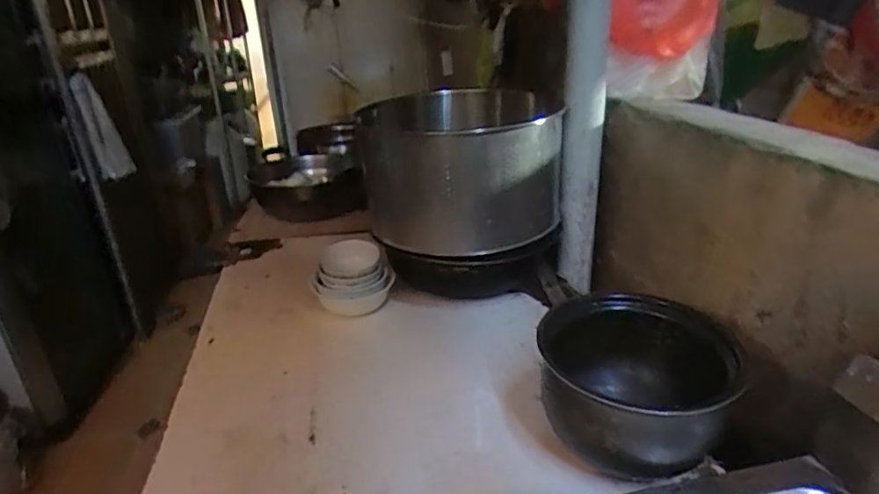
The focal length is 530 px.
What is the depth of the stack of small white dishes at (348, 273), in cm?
99.2
